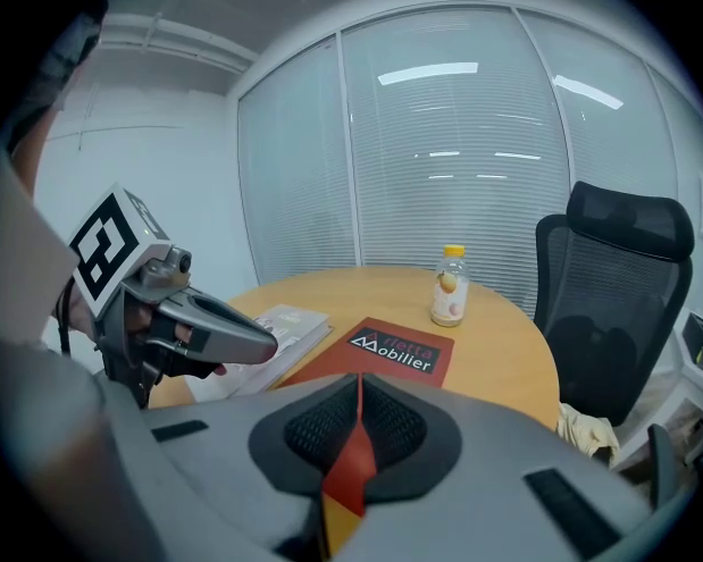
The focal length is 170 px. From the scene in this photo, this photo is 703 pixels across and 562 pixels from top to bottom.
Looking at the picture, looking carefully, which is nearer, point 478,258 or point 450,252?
point 450,252

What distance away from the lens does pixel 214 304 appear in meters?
0.163

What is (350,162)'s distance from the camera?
0.806 meters

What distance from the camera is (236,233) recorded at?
1380 millimetres

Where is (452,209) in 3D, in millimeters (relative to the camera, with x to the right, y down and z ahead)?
(455, -328, 676)

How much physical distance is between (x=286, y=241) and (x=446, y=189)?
1.049 metres

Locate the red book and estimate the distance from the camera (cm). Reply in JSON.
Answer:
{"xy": [384, 354], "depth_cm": 22.5}

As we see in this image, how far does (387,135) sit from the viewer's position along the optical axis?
0.687 meters

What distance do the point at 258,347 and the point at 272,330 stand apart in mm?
177

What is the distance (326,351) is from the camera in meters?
0.245

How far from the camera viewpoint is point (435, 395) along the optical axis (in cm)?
7.1

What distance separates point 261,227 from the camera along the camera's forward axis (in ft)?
4.176

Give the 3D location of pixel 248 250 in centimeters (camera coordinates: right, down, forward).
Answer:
(-95.3, -28.5, 144.7)

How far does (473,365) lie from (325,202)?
1010 millimetres

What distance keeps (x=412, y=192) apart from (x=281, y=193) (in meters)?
0.874

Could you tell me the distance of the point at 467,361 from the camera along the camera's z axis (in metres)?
0.225

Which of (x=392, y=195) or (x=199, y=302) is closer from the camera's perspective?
(x=199, y=302)

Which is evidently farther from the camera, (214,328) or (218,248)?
(218,248)
